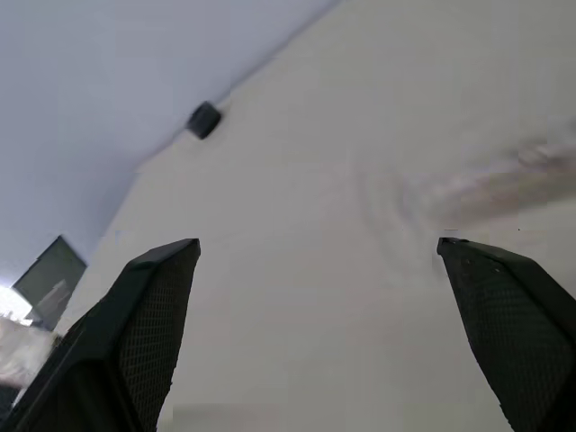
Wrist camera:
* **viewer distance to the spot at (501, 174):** 7.3 inches
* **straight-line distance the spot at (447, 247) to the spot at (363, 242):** 5.5 inches
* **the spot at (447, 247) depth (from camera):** 3.9 inches
